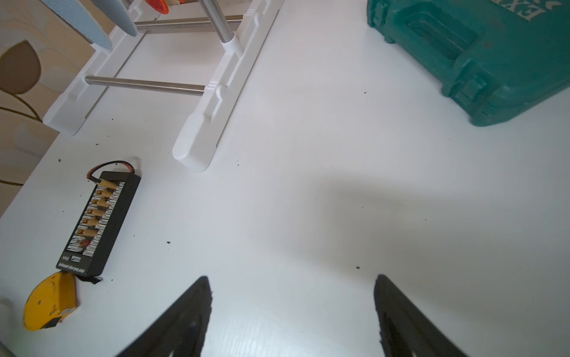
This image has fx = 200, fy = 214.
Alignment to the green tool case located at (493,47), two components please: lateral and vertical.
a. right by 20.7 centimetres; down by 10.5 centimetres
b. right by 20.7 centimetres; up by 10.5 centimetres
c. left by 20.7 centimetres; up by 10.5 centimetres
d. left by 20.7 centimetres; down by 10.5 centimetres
b. right by 20.7 centimetres; up by 10.5 centimetres

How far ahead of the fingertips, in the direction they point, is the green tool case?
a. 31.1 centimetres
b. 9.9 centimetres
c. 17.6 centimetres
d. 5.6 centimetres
c. 17.6 centimetres

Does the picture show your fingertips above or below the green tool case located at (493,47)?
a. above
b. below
b. below

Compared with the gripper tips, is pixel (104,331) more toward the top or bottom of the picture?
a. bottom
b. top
a. bottom

